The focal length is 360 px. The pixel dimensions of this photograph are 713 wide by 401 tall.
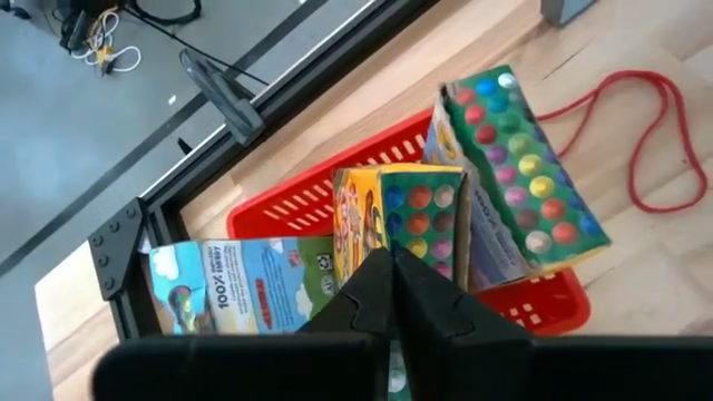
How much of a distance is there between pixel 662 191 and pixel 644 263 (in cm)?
3.9

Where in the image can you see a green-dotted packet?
(518, 167)

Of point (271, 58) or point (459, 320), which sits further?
point (271, 58)

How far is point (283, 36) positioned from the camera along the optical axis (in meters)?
1.39

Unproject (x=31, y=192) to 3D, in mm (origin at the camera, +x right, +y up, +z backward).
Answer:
(-1697, 60, -1847)

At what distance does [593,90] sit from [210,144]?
0.878 feet

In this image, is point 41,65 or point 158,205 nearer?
point 158,205

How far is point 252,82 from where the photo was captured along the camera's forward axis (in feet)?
4.57

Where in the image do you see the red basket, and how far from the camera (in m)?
[291, 206], 0.219 m

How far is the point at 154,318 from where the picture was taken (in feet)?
0.93

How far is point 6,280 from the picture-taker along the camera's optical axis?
5.778 feet

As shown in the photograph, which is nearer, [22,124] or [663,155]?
[663,155]

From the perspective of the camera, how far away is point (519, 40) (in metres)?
0.23

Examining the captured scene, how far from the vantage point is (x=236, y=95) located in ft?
0.90

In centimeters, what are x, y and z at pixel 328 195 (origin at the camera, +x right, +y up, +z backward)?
(-1.9, 0.5, -21.7)

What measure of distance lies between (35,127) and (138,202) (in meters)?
2.34

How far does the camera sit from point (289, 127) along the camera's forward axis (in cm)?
28.1

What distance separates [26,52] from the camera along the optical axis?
2.16 metres

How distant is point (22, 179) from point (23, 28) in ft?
3.46
